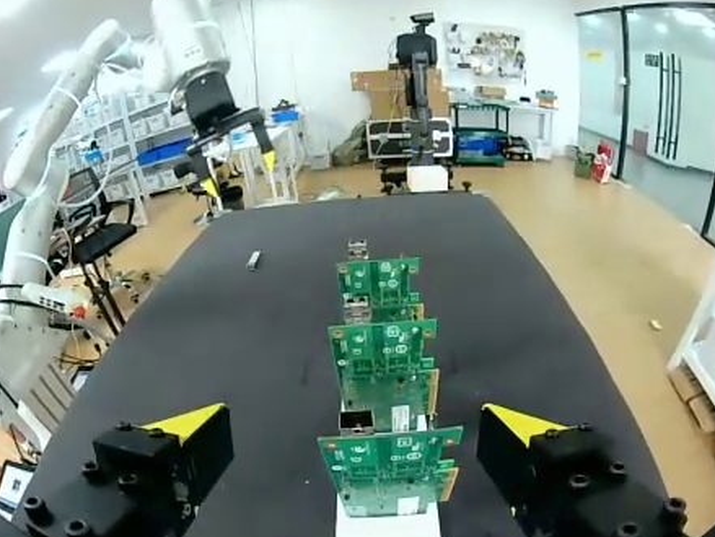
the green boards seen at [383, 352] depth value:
0.21 metres.
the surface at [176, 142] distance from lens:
3.81 metres.
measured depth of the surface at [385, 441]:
0.14 metres.
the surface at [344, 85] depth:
3.53 metres.
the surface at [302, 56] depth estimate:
3.34 metres.
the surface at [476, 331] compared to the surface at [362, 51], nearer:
The surface at [476, 331].
